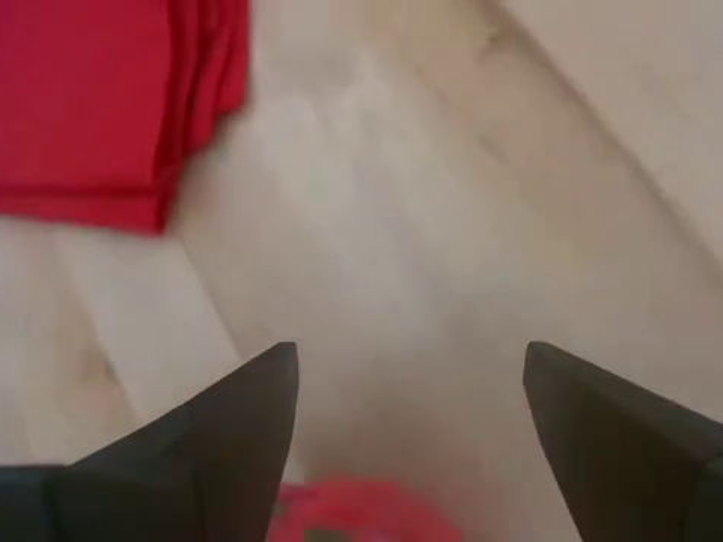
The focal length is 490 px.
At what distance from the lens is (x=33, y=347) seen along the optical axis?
0.187 meters

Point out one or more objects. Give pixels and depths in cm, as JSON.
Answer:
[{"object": "pink fruit", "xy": [362, 517], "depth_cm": 14.8}]

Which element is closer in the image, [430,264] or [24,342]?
[430,264]

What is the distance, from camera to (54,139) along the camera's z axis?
0.582 feet

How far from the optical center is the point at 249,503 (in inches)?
2.97

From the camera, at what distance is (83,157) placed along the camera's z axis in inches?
6.81

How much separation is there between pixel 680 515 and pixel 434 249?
103 mm

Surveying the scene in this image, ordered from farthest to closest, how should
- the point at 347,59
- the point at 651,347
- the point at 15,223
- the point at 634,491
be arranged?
the point at 15,223 → the point at 347,59 → the point at 651,347 → the point at 634,491

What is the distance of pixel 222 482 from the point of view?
65 millimetres

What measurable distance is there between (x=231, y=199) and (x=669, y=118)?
143 mm

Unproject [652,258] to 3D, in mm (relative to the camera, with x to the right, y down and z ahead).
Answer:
(84, -4, 138)

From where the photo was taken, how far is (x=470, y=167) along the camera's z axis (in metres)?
0.155

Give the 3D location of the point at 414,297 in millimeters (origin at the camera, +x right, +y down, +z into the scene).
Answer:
(17, 8, 154)

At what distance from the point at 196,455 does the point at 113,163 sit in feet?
0.460

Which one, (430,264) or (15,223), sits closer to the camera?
(430,264)

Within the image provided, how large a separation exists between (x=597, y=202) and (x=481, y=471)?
0.286 feet

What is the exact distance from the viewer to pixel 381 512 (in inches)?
5.79

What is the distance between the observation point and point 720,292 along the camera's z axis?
5.22 inches
